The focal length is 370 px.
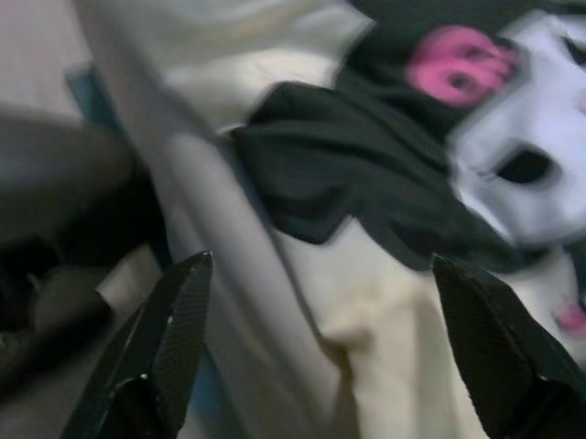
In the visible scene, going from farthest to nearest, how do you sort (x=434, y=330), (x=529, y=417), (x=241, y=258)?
(x=241, y=258), (x=434, y=330), (x=529, y=417)

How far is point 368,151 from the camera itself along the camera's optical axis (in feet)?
0.467

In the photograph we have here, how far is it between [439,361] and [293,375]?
50mm

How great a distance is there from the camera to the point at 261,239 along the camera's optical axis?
0.142 metres

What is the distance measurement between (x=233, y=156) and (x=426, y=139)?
3.10 inches

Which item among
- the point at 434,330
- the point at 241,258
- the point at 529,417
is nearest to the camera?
the point at 529,417

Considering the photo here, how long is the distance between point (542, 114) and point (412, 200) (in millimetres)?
69

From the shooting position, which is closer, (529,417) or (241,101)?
(529,417)

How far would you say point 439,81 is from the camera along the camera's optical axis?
15.7cm

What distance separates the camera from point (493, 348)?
0.080m

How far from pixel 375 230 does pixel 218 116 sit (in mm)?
77

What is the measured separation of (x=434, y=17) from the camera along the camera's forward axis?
0.158 metres

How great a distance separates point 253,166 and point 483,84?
103mm

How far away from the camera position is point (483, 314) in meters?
0.083

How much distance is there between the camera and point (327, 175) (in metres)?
0.138

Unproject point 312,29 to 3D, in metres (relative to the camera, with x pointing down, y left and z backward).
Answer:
(-0.080, -0.008, -0.154)

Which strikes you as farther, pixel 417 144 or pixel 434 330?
pixel 417 144

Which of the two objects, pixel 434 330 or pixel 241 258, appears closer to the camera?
pixel 434 330

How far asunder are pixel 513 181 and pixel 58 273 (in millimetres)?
259

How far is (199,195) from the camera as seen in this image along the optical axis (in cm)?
15.8

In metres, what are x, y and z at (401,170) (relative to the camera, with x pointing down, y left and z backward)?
(-0.020, -0.042, -0.145)

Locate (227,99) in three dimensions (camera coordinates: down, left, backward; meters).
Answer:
(-0.049, 0.026, -0.147)

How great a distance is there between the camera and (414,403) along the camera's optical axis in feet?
0.383
